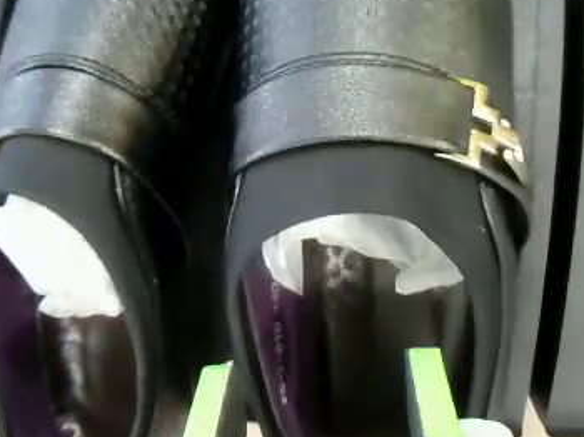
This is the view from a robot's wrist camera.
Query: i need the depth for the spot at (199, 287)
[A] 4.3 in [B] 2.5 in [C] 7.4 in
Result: C
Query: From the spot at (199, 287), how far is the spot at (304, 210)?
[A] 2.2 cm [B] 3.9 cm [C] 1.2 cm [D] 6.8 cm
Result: D
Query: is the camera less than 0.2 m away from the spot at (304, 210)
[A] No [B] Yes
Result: B
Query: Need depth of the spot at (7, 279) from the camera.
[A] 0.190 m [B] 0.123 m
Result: A
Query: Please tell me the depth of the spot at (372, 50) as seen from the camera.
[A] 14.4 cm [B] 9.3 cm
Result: A
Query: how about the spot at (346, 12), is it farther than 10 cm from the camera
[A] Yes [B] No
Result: A
